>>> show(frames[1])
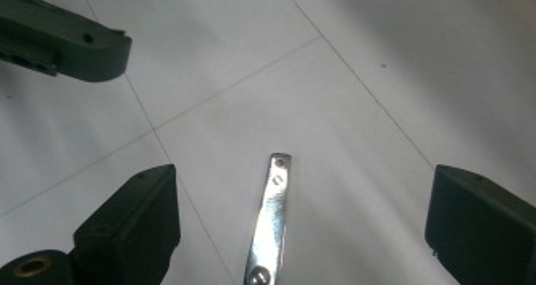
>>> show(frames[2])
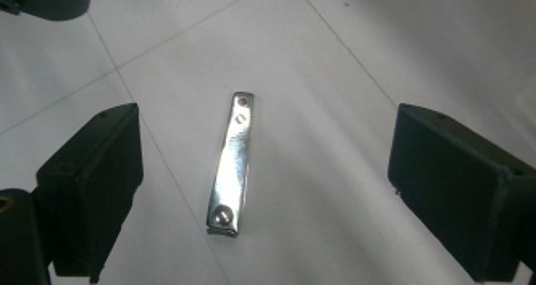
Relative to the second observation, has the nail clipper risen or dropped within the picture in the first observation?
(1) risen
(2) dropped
2
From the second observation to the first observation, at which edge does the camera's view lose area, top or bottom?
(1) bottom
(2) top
1
